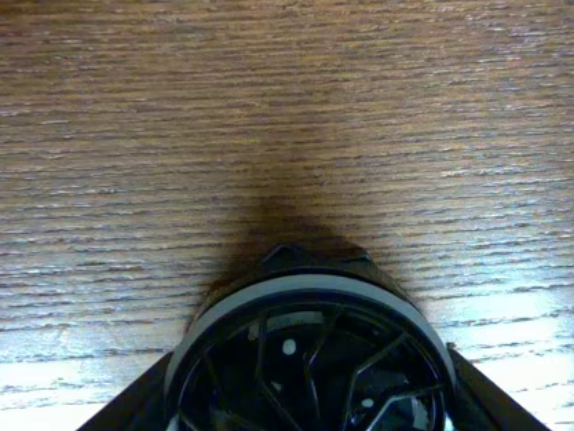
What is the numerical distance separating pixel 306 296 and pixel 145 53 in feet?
0.178

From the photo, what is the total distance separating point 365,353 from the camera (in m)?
0.075

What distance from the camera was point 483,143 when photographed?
0.088 metres

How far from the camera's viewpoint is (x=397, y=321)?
2.92 inches

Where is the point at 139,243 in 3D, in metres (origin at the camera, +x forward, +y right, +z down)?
(0.096, -0.031, 0.006)

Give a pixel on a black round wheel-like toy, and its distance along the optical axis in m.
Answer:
(313, 373), 0.075 m

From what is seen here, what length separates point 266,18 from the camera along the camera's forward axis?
8.3 cm

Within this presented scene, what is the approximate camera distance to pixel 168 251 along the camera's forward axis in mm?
96

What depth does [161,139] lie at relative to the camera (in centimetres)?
9.0

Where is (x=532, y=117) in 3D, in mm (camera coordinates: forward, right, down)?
(87, 49, -20)

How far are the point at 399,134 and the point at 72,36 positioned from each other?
6.5 cm

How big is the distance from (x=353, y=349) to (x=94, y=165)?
61 millimetres

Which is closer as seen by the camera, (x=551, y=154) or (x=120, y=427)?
(x=120, y=427)

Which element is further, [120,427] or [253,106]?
[253,106]

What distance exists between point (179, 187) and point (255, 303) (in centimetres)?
3.2

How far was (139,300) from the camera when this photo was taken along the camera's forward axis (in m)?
0.099

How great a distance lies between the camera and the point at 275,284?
74mm
